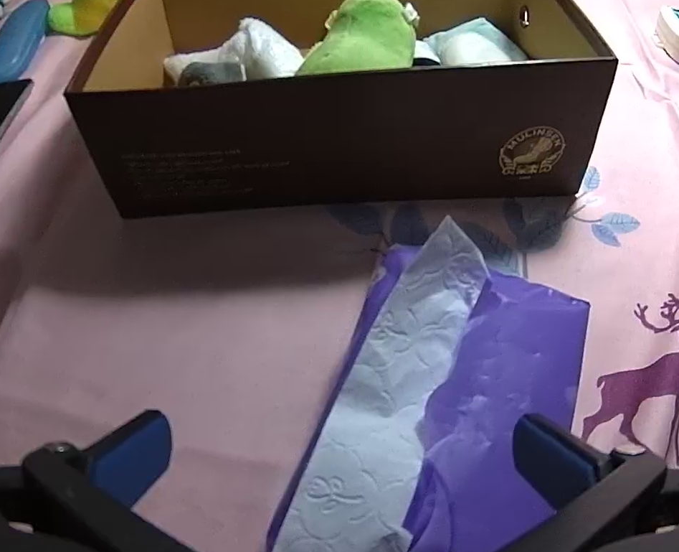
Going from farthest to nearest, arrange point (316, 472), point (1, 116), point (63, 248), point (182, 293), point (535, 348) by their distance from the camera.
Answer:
point (1, 116)
point (63, 248)
point (182, 293)
point (535, 348)
point (316, 472)

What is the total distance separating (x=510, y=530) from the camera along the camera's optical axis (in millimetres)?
173

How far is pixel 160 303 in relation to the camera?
0.321 metres

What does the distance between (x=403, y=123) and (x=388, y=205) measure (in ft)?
0.244

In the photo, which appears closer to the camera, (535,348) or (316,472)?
(316,472)

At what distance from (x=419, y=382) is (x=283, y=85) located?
0.535 feet

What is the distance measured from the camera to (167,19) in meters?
0.439

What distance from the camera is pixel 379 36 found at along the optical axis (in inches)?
12.88

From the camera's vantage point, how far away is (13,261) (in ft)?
1.253

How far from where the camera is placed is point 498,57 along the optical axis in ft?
1.367

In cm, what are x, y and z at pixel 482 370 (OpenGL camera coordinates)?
(5.7, -3.8, -20.7)

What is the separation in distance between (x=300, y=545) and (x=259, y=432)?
0.105m

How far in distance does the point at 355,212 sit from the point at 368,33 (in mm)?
121

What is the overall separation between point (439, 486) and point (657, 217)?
0.920 ft

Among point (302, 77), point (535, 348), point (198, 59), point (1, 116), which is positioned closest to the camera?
point (535, 348)

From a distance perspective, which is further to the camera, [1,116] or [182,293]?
[1,116]

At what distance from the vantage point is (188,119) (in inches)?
11.09

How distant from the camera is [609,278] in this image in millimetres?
315

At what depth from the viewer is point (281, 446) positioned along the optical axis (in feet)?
0.865

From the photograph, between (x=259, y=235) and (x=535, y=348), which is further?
(x=259, y=235)

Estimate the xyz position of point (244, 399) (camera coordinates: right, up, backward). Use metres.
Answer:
(-0.052, -0.066, -0.281)

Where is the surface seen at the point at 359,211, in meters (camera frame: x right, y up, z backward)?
(0.013, 0.043, -0.354)

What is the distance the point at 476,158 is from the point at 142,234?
23.0cm
